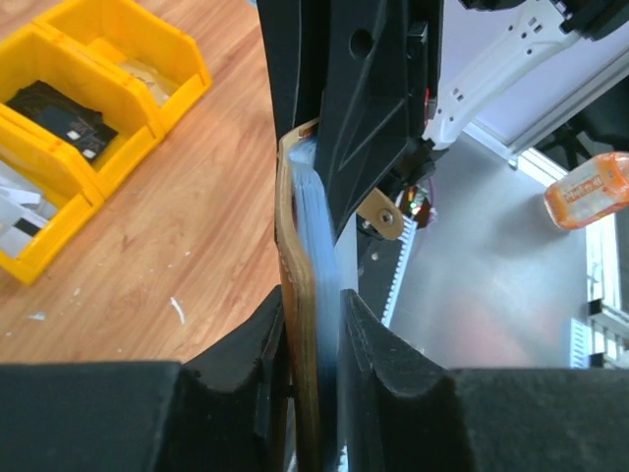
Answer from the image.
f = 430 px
More than 13 in between the camera and the surface at (x=619, y=156)? Reply YES or NO. YES
Does this frame include the yellow bins? Reply YES or NO. YES
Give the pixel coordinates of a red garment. Not visible
